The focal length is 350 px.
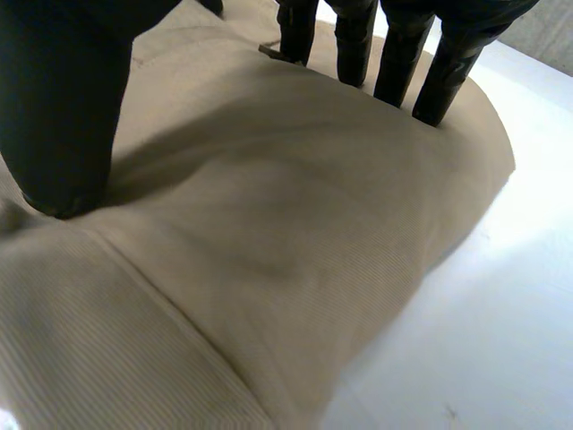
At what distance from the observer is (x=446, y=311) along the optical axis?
0.432ft

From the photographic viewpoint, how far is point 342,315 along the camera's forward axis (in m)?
0.09

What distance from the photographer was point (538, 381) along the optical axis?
11.9 centimetres

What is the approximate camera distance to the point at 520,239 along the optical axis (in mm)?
173

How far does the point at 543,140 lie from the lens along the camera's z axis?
0.884 ft

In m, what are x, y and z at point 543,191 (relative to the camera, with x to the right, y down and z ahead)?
(0.158, -0.013, 0.212)

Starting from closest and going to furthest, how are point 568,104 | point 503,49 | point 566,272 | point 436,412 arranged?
point 436,412
point 566,272
point 568,104
point 503,49

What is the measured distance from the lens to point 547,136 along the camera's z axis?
0.912ft

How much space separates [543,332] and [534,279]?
29 millimetres

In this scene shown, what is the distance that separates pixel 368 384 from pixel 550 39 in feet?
1.88

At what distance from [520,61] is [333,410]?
20.65 inches

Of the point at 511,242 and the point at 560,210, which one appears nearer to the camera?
the point at 511,242

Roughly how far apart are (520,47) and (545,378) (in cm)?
54.2

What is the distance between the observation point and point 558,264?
16.6 centimetres

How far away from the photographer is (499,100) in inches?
12.18

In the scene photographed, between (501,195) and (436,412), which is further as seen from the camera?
(501,195)

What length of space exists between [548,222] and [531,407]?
11.5 centimetres

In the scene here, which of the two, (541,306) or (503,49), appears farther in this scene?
(503,49)

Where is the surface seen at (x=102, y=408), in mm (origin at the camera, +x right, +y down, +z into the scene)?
(-31, 34, 61)

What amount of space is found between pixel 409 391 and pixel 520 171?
181 mm

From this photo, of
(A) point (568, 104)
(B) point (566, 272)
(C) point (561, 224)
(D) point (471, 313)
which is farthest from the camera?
(A) point (568, 104)

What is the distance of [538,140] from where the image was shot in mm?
267

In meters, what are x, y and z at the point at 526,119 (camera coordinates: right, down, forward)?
(0.205, -0.078, 0.294)
